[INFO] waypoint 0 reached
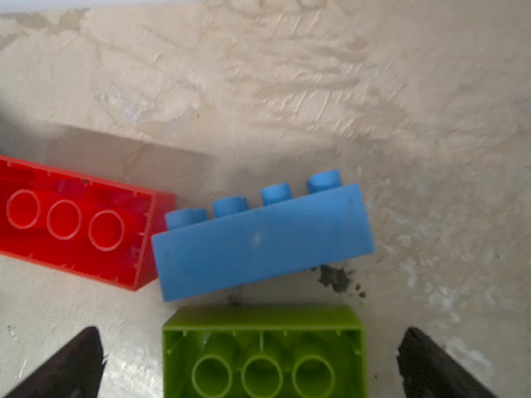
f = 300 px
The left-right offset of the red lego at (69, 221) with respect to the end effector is six centimetres left.
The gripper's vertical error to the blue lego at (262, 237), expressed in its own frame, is three centimetres up.
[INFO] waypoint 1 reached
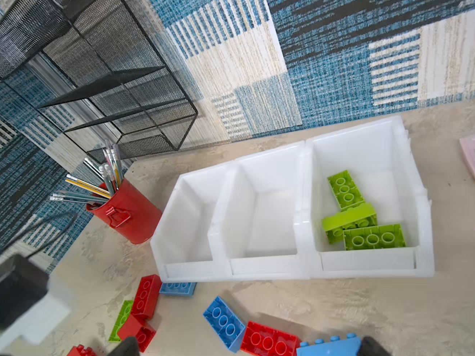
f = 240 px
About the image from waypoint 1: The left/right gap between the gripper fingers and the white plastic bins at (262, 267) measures two centimetres right.
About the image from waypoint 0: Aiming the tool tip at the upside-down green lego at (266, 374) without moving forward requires one centimetre right and one centimetre down.
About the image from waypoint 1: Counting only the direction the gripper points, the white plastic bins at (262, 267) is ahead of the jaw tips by nineteen centimetres.
